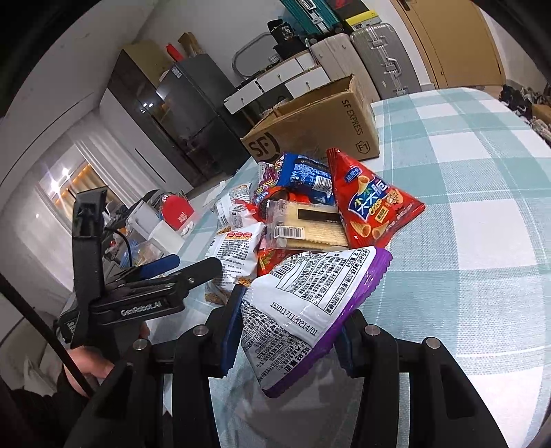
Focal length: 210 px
Pixel <358, 352> and pixel <382, 181> differ in depth, and the closer of them is pixel <358, 352>.
Pixel <280, 63> and the worktop @ <465, 241> differ in depth, and the closer of them is the worktop @ <465, 241>.
Pixel <299, 65> and pixel <156, 180> differ in depth, and the closer of them is pixel <299, 65>.
Pixel <167, 355> and pixel <182, 218> differ in depth, and the closer of them is pixel <167, 355>.
The direct distance between the worktop @ <465, 241> and pixel <182, 218> works out to 108 cm.
Measured point to point, pixel <156, 180> and pixel <280, 63> are 286 cm apart.
